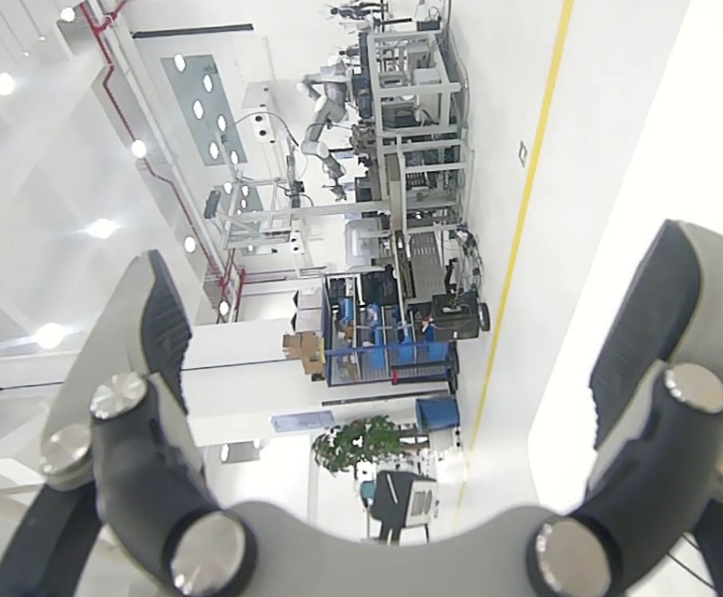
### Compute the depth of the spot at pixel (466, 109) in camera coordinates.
Roughly 3.93m from the viewpoint.

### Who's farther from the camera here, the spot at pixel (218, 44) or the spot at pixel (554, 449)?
I think the spot at pixel (218, 44).

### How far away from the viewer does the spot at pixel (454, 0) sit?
The depth is 3.75m.

